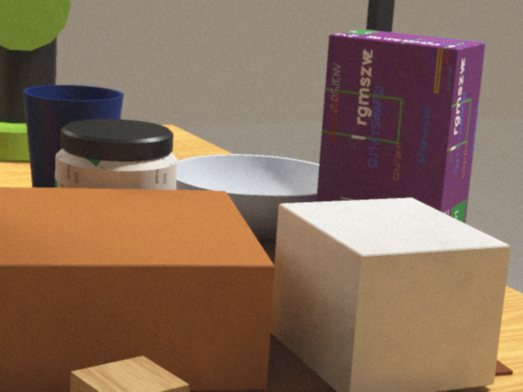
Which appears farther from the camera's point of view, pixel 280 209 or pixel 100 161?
pixel 100 161

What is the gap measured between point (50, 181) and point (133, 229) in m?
0.218

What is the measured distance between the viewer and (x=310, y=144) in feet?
17.947

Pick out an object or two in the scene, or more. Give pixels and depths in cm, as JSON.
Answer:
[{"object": "box", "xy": [388, 295], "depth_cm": 59.6}]

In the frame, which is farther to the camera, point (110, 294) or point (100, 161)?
point (100, 161)

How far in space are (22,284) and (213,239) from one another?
115mm

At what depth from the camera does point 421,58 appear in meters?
0.769

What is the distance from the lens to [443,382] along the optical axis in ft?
2.050

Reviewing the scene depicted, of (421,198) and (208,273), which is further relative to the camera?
(421,198)

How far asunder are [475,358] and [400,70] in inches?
9.11

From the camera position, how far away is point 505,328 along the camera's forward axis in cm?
73.9

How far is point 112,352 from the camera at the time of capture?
0.590 metres

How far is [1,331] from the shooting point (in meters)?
0.576

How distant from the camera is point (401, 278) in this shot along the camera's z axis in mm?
597

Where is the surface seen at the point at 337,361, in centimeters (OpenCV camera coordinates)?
(4.1, 9.0, 61.4)

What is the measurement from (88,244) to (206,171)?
1.199ft

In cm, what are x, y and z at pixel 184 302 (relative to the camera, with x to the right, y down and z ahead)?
(-4.0, 5.6, 59.1)

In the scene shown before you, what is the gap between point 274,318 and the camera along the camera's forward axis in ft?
2.264
